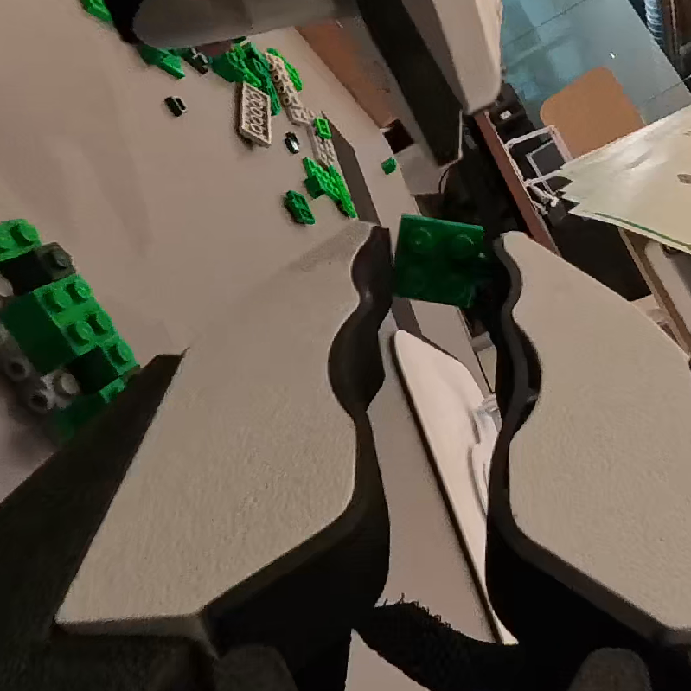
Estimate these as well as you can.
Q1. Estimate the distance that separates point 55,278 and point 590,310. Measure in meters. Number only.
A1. 0.113

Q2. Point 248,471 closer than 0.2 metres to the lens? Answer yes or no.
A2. yes

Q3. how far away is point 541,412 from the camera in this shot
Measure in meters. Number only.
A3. 0.083

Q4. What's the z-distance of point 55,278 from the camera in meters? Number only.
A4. 0.157

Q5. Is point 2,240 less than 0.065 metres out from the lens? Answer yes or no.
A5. no

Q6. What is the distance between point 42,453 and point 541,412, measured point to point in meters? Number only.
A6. 0.113

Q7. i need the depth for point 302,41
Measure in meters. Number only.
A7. 0.548

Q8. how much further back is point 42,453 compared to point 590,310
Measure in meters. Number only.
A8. 0.058

